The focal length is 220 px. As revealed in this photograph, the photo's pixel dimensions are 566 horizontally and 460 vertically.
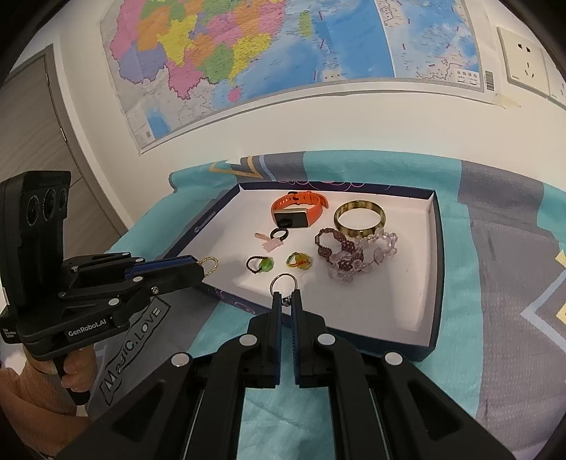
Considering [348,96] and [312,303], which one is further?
[348,96]

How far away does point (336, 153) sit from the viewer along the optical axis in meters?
0.32

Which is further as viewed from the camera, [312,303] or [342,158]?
[342,158]

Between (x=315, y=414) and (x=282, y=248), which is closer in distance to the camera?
(x=315, y=414)

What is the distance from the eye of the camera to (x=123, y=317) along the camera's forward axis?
0.301ft

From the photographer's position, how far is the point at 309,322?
9.2cm

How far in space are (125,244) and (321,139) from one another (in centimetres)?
45.9

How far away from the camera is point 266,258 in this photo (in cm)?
23.2

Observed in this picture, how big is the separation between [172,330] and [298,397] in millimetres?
153

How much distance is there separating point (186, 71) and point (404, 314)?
548 millimetres

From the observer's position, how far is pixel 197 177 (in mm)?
502

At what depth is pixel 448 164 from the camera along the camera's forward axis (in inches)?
8.96

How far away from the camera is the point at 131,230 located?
1.432ft

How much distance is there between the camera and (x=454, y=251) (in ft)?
0.57

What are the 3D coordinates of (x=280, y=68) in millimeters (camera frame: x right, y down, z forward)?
(-7, -278, 260)

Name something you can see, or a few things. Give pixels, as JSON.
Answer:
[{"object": "map", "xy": [265, 53]}, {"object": "silver ring", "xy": [284, 283]}]

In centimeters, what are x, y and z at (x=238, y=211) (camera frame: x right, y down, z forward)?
(-7.1, -5.1, 33.0)

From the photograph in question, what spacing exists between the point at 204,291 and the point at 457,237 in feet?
0.95
